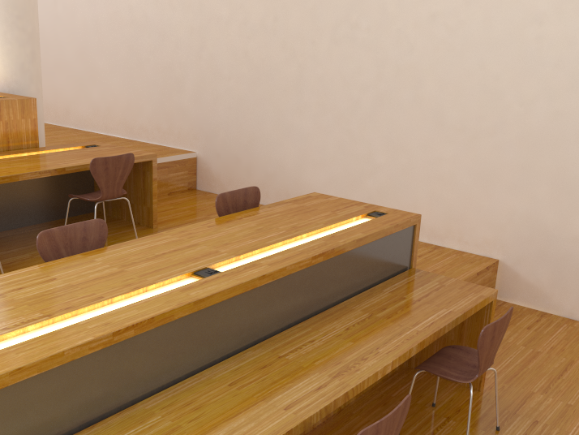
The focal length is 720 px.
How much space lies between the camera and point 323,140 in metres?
6.21

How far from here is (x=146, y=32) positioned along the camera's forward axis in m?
7.26

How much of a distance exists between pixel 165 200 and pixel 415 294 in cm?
348

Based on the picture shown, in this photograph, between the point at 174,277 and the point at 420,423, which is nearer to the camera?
the point at 174,277

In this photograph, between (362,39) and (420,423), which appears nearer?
(420,423)

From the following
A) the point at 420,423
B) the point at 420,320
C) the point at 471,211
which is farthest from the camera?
the point at 471,211

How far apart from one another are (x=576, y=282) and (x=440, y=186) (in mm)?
1225

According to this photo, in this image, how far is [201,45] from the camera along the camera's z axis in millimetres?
6853

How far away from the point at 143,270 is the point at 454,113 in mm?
3218

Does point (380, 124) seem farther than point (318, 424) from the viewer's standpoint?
Yes

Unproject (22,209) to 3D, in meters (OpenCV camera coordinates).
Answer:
(-2.09, -0.06, 5.62)

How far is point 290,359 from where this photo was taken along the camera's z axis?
9.74 ft

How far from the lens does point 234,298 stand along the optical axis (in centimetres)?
293

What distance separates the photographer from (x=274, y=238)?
3568 mm

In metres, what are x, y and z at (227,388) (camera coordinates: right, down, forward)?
(-0.24, 0.65, 2.70)

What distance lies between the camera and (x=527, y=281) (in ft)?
17.5

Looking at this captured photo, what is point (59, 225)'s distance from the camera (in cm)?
575

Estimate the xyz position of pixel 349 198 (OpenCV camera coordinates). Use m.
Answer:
(0.51, -0.16, 6.15)

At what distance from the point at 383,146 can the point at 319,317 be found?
2.74 metres

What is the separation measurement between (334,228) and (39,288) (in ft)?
5.45

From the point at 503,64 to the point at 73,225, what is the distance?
10.9 feet

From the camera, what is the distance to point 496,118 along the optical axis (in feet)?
17.3

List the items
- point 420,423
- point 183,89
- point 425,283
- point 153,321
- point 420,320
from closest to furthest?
point 153,321, point 420,320, point 420,423, point 425,283, point 183,89
